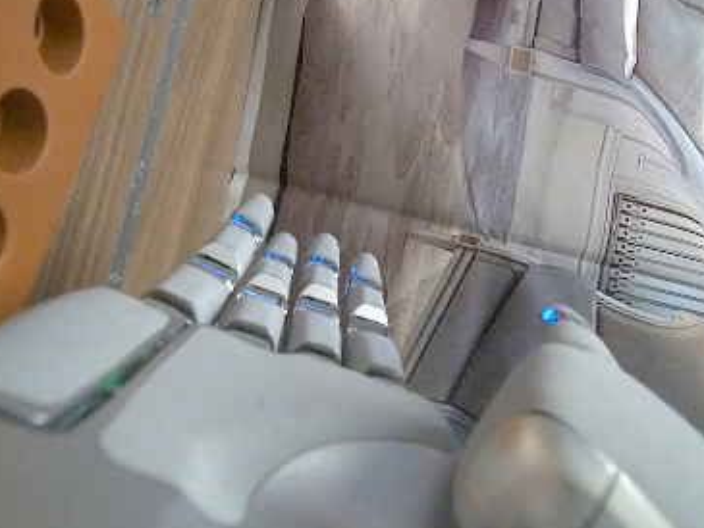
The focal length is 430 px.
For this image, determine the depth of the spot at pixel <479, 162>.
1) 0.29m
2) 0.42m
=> 2) 0.42m
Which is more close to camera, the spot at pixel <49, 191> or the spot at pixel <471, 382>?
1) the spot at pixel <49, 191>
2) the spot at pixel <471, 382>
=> 1) the spot at pixel <49, 191>
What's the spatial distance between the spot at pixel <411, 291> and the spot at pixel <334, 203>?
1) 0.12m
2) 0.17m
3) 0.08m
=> 1) 0.12m
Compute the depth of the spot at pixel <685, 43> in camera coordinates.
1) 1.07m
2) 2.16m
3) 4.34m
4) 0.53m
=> 4) 0.53m
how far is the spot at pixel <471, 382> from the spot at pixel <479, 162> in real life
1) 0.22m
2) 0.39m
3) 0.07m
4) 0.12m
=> 1) 0.22m
